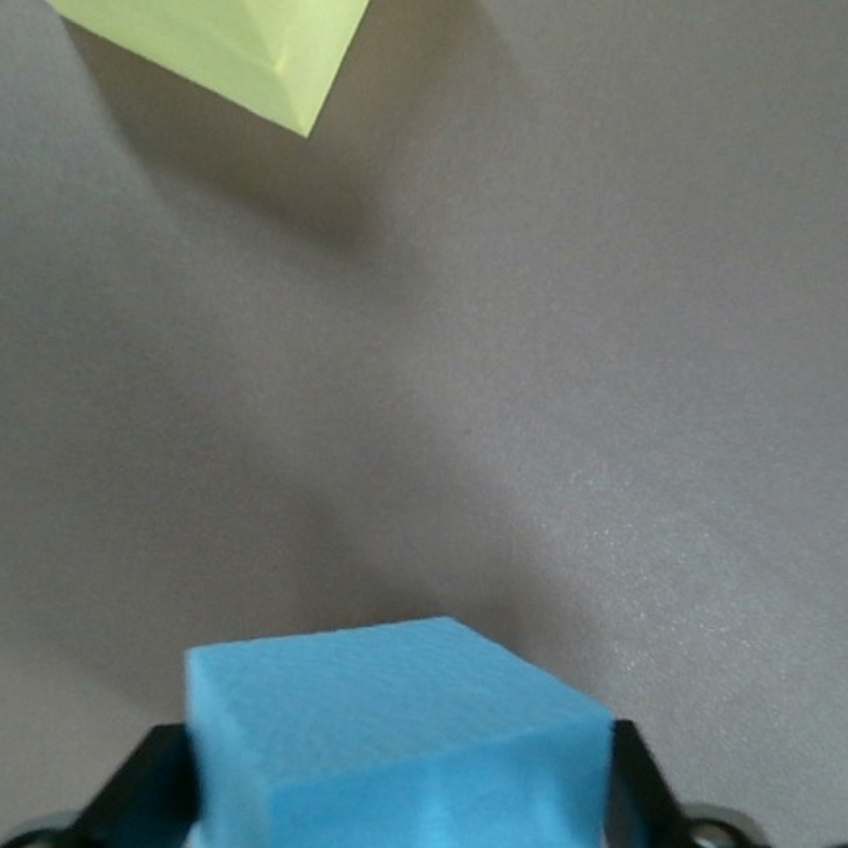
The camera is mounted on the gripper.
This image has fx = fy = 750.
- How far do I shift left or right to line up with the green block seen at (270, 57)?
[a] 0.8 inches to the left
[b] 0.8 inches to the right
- [a] 0.8 inches to the left
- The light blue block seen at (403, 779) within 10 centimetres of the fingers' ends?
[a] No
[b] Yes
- [b] Yes
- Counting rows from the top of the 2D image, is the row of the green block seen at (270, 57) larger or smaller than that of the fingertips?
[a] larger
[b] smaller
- [b] smaller
